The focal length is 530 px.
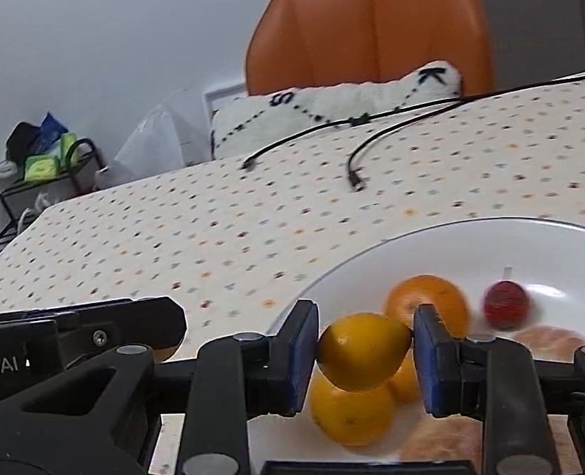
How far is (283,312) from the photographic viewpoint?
34.4 centimetres

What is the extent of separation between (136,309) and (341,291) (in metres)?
0.161

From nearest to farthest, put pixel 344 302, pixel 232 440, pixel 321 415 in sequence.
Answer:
1. pixel 232 440
2. pixel 321 415
3. pixel 344 302

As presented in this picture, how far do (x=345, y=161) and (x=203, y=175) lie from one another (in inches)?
6.72

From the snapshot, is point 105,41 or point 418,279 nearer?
point 418,279

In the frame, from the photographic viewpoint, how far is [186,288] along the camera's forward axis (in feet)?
1.333

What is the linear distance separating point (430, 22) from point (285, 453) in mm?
789

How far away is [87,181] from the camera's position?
6.281ft

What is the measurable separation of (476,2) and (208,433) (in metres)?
0.828

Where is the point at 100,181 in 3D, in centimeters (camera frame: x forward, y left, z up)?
(179.3, 67.6, 18.3)

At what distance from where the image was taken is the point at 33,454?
0.059 meters

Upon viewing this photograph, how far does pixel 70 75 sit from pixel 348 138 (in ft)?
5.466

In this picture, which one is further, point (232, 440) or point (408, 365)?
point (408, 365)

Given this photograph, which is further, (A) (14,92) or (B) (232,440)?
(A) (14,92)

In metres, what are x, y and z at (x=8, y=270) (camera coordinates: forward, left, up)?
(0.547, 0.323, -0.043)

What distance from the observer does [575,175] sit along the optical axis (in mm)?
364

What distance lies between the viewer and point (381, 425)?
22.0cm

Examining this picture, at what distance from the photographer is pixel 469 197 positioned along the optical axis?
1.268ft

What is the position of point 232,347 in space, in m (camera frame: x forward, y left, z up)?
(0.097, 0.011, -0.020)

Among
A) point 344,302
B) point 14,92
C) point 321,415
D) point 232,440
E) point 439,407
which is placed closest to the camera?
point 232,440

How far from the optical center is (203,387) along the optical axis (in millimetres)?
82

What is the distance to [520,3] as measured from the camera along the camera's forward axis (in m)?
1.514

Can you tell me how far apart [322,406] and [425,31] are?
2.532 ft
